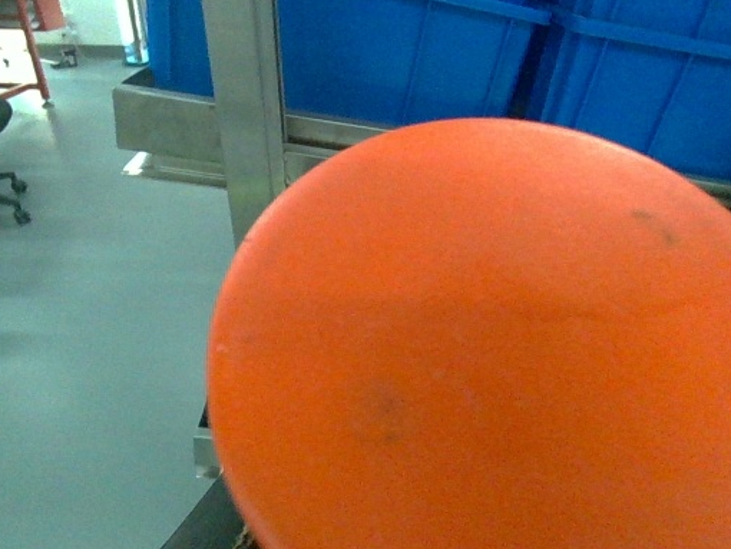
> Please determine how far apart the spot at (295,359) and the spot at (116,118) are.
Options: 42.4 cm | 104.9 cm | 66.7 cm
66.7 cm
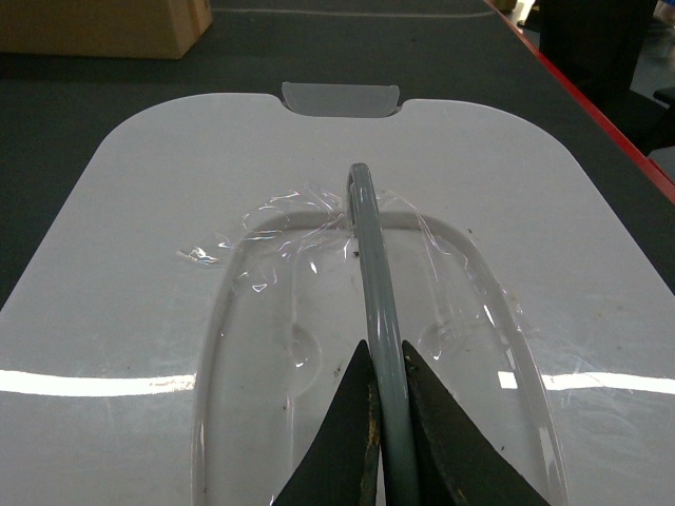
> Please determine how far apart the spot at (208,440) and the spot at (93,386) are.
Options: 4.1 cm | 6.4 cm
4.1 cm
